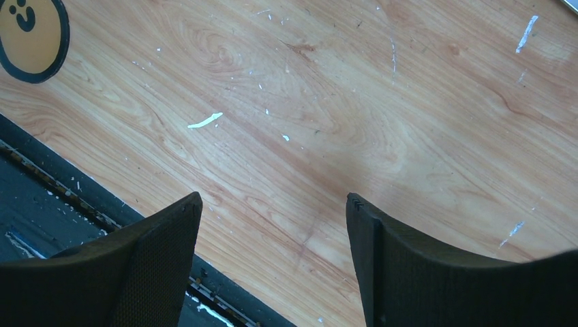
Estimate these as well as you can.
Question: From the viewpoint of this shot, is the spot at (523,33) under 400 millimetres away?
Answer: yes

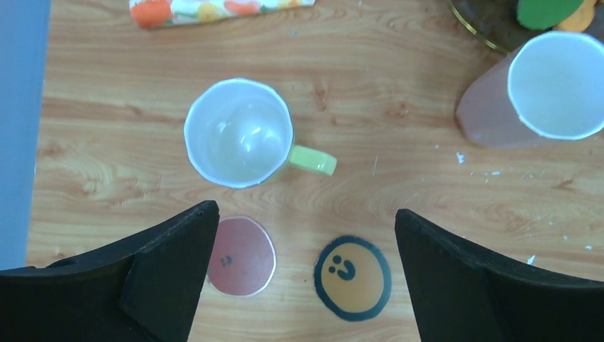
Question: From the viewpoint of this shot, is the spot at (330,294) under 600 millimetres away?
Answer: yes

